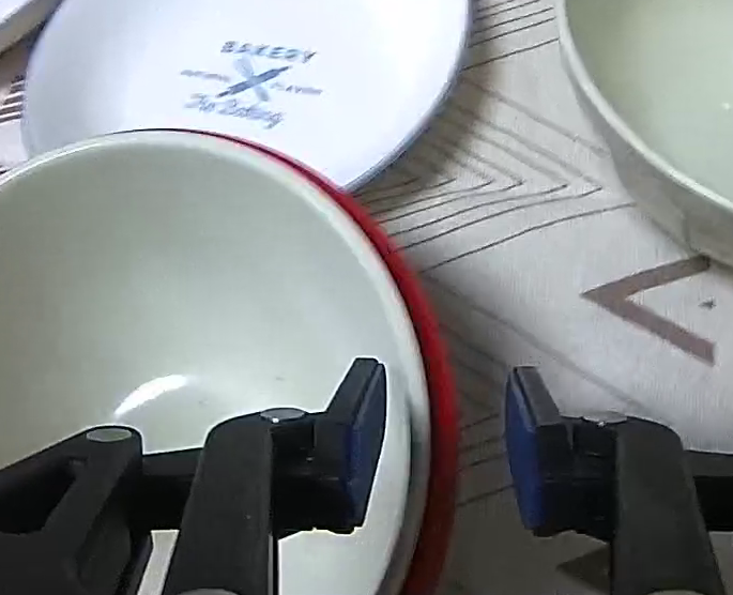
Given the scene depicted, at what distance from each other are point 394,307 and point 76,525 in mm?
84

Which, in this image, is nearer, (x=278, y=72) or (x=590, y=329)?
(x=590, y=329)

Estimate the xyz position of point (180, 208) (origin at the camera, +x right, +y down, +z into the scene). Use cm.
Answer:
(-4.5, -2.1, 18.7)

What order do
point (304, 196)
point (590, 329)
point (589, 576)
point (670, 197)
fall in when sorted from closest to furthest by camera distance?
point (304, 196), point (670, 197), point (589, 576), point (590, 329)

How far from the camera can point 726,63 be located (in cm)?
26.5

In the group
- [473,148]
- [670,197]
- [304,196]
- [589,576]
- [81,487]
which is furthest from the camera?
[473,148]

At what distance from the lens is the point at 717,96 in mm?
264

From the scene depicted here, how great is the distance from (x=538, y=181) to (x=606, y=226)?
29 mm

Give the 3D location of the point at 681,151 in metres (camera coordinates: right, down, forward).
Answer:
(0.108, -0.049, 0.257)

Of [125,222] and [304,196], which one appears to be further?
[125,222]

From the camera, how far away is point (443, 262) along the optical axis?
0.840 ft

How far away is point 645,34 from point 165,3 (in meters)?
0.198

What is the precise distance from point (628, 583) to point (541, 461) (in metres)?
0.038

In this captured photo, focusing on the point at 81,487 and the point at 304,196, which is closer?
the point at 81,487

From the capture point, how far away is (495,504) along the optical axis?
0.733 ft

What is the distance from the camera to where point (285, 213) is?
6.73 inches

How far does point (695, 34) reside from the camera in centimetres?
26.2

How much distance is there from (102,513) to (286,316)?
0.115 metres

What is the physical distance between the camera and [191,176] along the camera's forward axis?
0.591 ft

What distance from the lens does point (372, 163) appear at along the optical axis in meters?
0.249

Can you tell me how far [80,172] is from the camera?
184 millimetres

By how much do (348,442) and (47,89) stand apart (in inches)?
9.54

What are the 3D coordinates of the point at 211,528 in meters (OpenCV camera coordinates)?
(-0.015, 0.023, 0.075)
